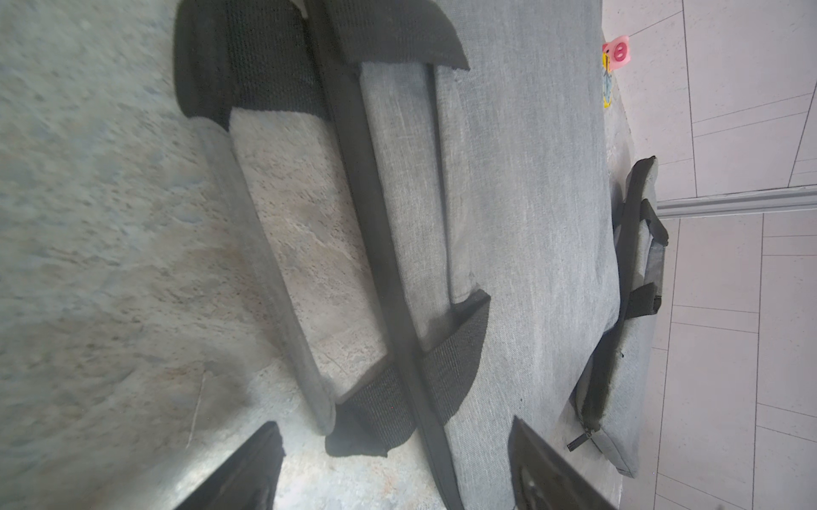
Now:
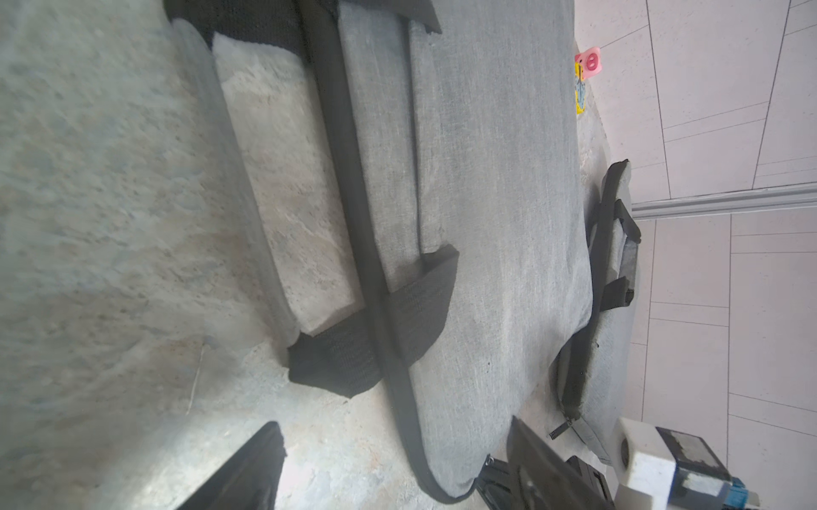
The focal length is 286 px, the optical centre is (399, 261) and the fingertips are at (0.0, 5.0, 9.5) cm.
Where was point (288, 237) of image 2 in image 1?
[297, 250]
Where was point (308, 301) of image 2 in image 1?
[319, 318]
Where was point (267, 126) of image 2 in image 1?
[274, 127]
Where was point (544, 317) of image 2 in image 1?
[573, 335]
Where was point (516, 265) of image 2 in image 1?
[547, 293]
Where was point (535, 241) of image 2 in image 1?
[564, 262]
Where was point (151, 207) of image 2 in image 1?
[146, 222]
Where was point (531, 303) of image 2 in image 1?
[560, 326]
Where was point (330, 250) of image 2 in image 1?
[343, 262]
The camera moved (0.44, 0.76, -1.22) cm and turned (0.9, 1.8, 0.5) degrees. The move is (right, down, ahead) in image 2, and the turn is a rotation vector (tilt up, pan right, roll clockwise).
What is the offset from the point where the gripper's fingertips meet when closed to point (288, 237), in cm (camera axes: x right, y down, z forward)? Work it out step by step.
In image 1: (297, 250)
Lens distortion: small
With the camera's turn undone = (297, 250) rotated by (-0.9, -1.8, -0.5) degrees = (287, 255)
Parallax in y = 255 - 237 = 18 px
Pixels from centre = 255 - 261 = -6 px
Depth = (focal length * move down - pixels from centre * move ahead) / parallax = (286 * 0.76 - (-6) * (-1.22)) / 18 = (217.36 - 7.32) / 18 = 210.04 / 18 = 11.7 cm
Right of the camera = (x - centre x) * depth / focal length = (288 - 399) * 11.7 / 286 = -4.5 cm
Down from the camera = (y - centre y) * depth / focal length = (237 - 261) * 11.7 / 286 = -1.0 cm
From the fingertips = (right, down, depth) - fingertips = (-4.5, -1.0, 11.7) - (0.0, 5.0, 9.5) = (-4.5, -6.0, 2.2) cm
If I closed now, would that point be between the fingertips? no
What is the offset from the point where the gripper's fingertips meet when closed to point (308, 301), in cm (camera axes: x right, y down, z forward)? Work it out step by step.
In image 1: (319, 318)
Lens distortion: small
With the camera's turn undone = (319, 318) rotated by (-0.9, -1.8, -0.5) degrees = (309, 324)
Parallax in y = 324 - 301 = 23 px
Pixels from centre = 324 - 261 = 63 px
Depth = (focal length * move down - pixels from centre * move ahead) / parallax = (286 * 0.76 - 63 * (-1.22)) / 23 = (217.36 - (-76.86)) / 23 = 294.22 / 23 = 12.8 cm
Right of the camera = (x - centre x) * depth / focal length = (308 - 399) * 12.8 / 286 = -4.1 cm
Down from the camera = (y - centre y) * depth / focal length = (301 - 261) * 12.8 / 286 = 1.8 cm
From the fingertips = (right, down, depth) - fingertips = (-4.1, 1.8, 12.8) - (0.0, 5.0, 9.5) = (-4.1, -3.2, 3.3) cm
If I closed now, would that point be between the fingertips? no
